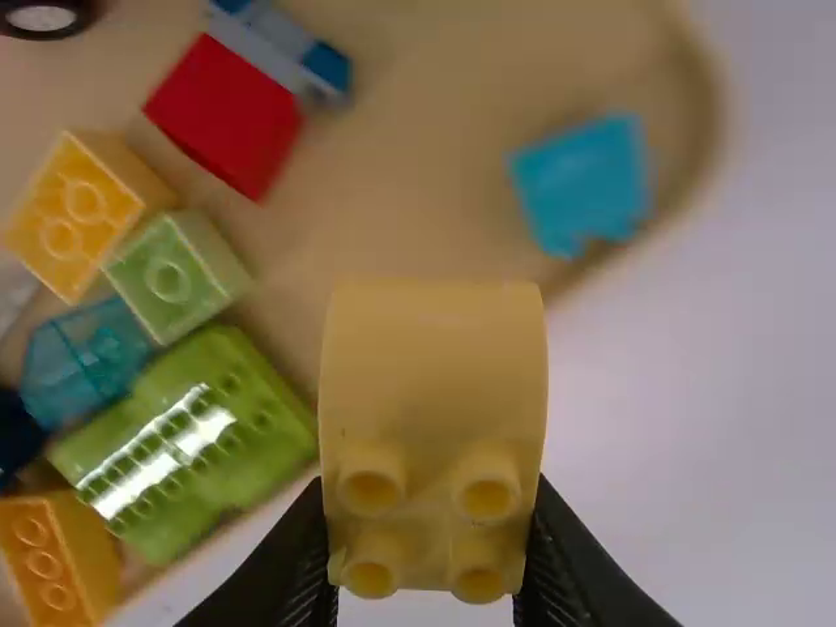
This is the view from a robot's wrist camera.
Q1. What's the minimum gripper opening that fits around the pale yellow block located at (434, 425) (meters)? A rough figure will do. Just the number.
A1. 0.03

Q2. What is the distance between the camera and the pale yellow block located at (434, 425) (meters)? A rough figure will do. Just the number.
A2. 0.08

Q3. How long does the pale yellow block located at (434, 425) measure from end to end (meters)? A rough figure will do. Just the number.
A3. 0.05

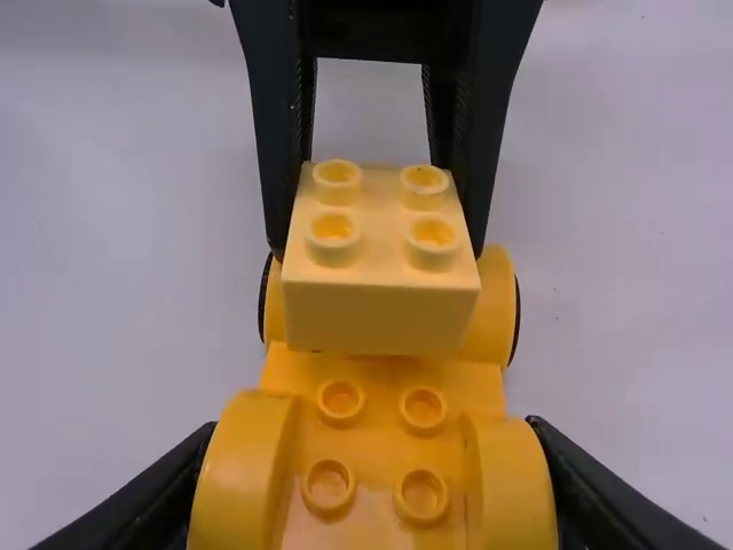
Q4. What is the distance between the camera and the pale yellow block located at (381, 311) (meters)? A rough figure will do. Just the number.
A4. 0.08

